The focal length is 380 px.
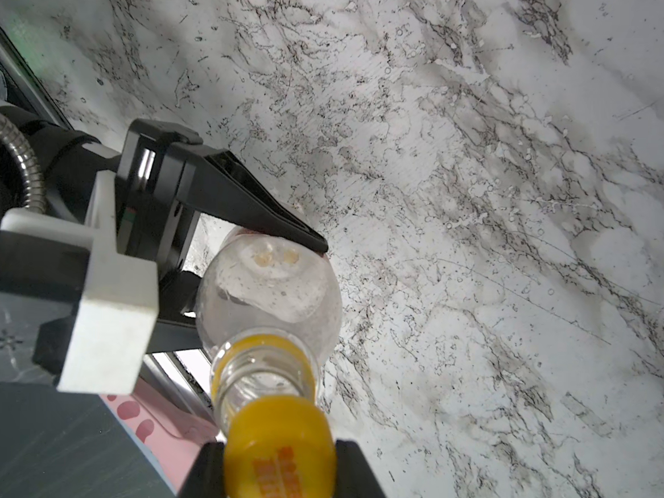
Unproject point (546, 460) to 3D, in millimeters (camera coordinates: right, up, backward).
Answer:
(203, -190, -395)

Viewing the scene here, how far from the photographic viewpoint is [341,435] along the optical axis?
1.218ft

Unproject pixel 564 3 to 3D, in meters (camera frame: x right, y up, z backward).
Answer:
(0.191, 0.191, -0.344)

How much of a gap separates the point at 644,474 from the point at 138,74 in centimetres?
58.5

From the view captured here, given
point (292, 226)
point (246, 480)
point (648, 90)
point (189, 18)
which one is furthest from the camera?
point (648, 90)

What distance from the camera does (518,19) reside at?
1.121ft

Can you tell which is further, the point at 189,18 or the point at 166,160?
the point at 189,18

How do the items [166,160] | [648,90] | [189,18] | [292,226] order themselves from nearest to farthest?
1. [166,160]
2. [292,226]
3. [189,18]
4. [648,90]

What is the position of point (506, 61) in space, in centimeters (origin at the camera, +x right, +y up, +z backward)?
(14.5, 14.9, -34.5)

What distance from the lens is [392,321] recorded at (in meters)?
0.363

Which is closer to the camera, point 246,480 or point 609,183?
point 246,480

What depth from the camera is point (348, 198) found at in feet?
1.133

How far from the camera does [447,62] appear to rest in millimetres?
340

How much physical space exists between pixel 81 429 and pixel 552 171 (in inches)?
19.44

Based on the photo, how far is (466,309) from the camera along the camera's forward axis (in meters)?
0.368

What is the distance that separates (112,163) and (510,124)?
1.048 feet

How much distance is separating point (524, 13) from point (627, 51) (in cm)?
9.2

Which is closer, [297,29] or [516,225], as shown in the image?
[297,29]

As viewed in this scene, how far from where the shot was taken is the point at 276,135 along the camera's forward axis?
33.3 cm

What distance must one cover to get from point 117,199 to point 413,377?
303 millimetres

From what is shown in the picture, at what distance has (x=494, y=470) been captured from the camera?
0.391 metres

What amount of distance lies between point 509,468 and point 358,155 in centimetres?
31.5

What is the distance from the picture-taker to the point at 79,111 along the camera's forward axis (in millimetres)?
314
